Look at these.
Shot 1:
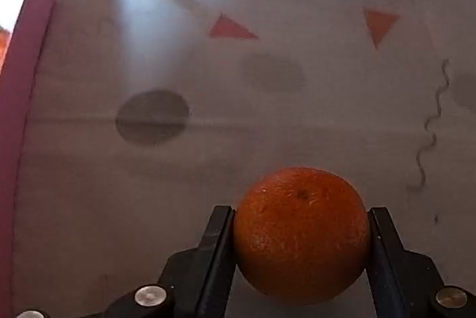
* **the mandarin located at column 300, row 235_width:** 3 cm
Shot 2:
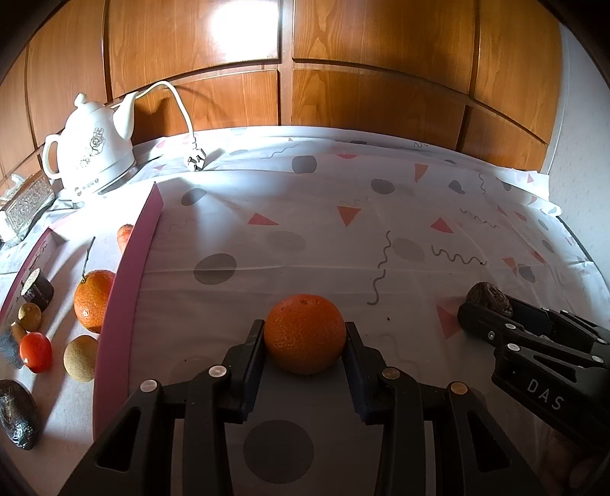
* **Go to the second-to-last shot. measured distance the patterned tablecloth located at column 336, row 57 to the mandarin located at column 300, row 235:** 12 cm
